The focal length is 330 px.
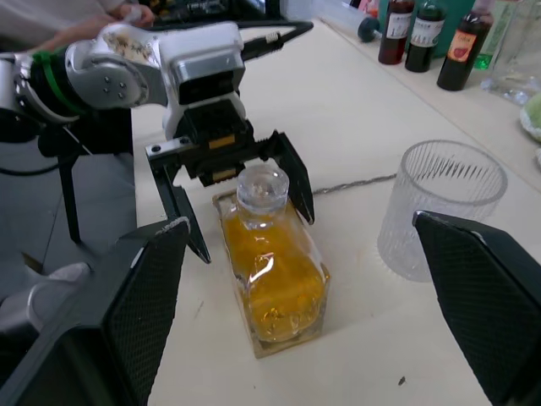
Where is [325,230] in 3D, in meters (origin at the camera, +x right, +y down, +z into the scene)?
(0.053, 0.027, 0.311)

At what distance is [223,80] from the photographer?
0.192 meters

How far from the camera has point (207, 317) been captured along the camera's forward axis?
0.840 ft

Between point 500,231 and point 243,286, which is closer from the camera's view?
point 500,231

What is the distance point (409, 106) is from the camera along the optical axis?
0.453 meters

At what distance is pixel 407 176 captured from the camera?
22.4 centimetres

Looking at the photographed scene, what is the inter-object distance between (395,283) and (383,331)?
4.4cm

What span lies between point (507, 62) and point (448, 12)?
11.1 cm

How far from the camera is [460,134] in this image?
406mm

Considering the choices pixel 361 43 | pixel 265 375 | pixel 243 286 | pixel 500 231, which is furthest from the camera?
pixel 361 43

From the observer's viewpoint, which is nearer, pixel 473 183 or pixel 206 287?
pixel 473 183

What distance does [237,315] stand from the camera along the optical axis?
257mm

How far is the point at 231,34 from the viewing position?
17.8 centimetres

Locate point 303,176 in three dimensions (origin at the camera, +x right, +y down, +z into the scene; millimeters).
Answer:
(26, -19, 252)

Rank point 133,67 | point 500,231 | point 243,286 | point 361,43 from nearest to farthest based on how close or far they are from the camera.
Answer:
1. point 500,231
2. point 243,286
3. point 133,67
4. point 361,43

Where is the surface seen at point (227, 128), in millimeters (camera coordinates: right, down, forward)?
(-28, -49, 226)

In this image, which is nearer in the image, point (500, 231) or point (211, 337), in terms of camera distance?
point (500, 231)

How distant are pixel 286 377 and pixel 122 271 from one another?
198 millimetres

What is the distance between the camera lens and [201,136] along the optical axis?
0.219 meters

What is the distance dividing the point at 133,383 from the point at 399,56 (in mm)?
583

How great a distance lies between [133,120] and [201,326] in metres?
0.304

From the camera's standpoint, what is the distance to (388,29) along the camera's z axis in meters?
0.500

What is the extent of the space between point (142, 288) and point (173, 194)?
6.52 inches
